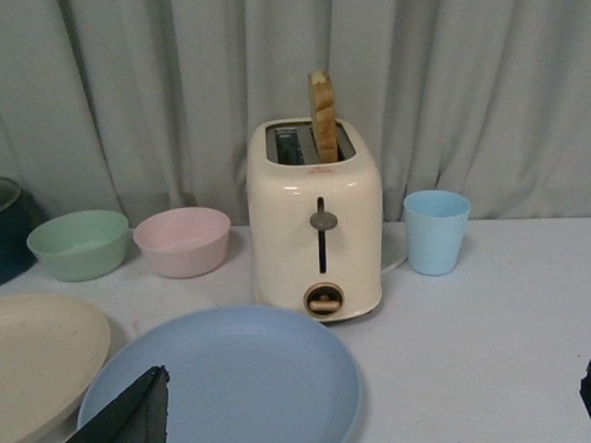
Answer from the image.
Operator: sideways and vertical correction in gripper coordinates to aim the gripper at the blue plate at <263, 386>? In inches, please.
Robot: Left: 2.1 in and down: 10.1 in
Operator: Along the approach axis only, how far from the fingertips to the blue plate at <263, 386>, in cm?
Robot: Approximately 25.6 cm
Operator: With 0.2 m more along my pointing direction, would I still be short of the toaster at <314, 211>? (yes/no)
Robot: Yes
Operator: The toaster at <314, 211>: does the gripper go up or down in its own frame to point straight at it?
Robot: Down
